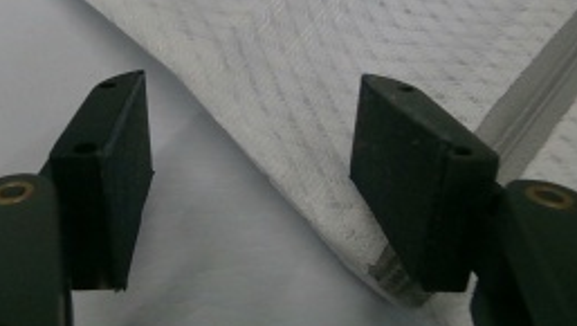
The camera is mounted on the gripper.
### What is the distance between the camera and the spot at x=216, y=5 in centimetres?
13.1 cm

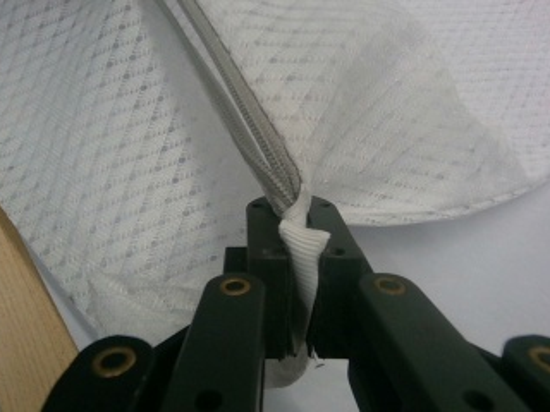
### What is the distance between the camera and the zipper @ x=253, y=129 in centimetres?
9.4 cm

